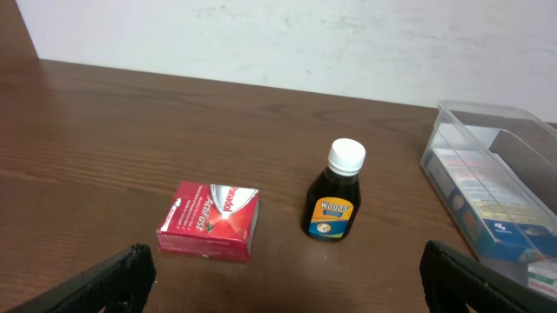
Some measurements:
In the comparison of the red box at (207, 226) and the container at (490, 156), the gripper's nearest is the red box.
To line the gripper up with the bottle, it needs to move 0.050 m to the right.
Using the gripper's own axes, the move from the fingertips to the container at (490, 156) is 0.221 m to the right, 0.057 m down and 0.194 m forward.
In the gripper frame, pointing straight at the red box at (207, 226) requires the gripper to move down.
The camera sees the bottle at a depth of 0.263 m.
